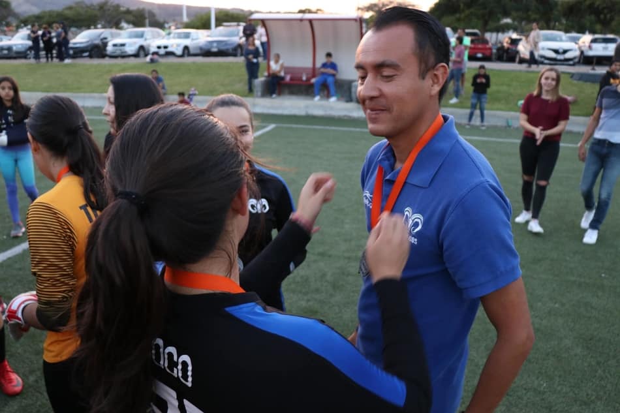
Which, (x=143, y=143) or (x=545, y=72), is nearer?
(x=143, y=143)

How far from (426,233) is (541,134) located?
557cm

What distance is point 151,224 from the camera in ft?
4.22

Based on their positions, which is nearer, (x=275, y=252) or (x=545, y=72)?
(x=275, y=252)

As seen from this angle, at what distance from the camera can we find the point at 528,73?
2059 centimetres

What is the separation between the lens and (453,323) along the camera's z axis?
185cm

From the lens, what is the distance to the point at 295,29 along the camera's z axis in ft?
59.8

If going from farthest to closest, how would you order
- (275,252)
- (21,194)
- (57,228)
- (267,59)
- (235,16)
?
1. (235,16)
2. (267,59)
3. (21,194)
4. (57,228)
5. (275,252)

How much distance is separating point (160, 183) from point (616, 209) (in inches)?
331

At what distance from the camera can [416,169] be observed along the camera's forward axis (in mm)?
1863

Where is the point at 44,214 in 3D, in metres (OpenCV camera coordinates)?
(-1.20, 0.04, 2.35)

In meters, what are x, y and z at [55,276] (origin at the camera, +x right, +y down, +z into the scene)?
(-1.15, 0.32, 2.34)

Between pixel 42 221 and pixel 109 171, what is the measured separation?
1171 millimetres

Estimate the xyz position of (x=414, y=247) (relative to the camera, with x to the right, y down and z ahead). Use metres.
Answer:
(0.36, 0.14, 1.77)

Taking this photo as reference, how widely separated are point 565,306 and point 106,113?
447 cm

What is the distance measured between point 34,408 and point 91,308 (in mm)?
2852

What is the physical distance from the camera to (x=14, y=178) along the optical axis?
6656mm

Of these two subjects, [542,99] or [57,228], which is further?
[542,99]

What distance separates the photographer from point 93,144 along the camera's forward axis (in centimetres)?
274

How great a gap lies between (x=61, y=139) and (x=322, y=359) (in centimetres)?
210

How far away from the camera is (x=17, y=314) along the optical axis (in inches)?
101

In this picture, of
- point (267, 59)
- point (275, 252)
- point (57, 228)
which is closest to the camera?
point (275, 252)

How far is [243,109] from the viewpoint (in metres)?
3.40
